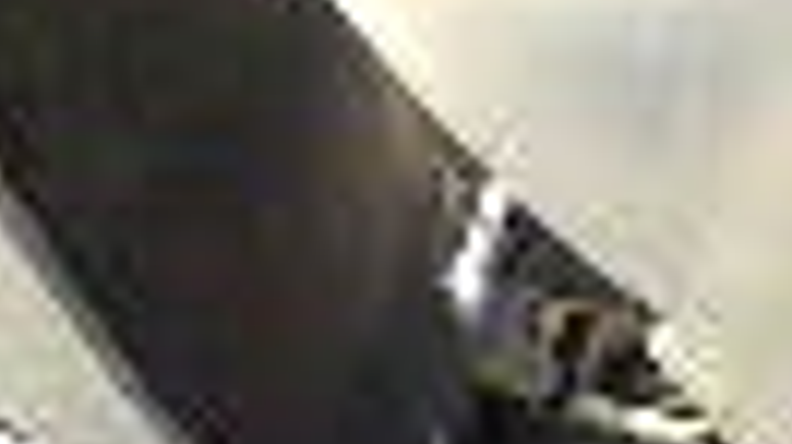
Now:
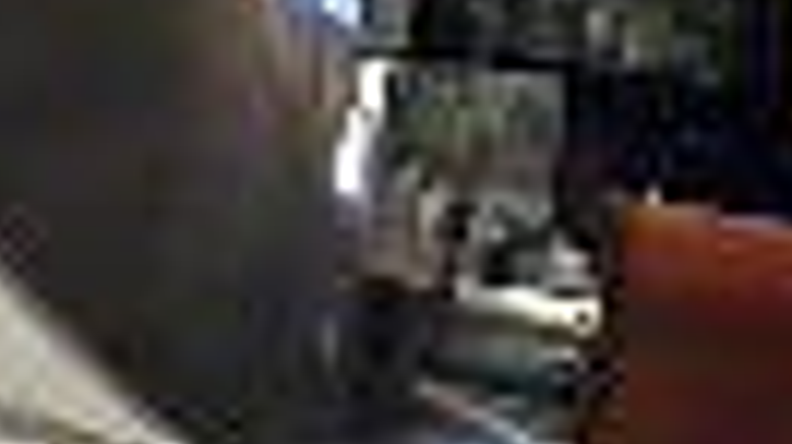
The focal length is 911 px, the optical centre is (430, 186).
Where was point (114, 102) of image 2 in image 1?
[233, 197]
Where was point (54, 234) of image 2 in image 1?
[165, 323]
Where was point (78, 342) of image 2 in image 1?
[178, 430]
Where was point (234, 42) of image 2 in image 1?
[352, 133]
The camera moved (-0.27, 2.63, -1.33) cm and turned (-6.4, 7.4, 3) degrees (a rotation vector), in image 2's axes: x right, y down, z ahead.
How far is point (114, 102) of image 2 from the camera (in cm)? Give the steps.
Same point in image 1: (233, 197)
Lens distortion: too large to triangulate
Estimated depth: about 253.3 cm
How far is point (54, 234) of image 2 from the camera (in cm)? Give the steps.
Same point in image 1: (165, 323)
Lens distortion: too large to triangulate
Estimated depth: about 244.9 cm
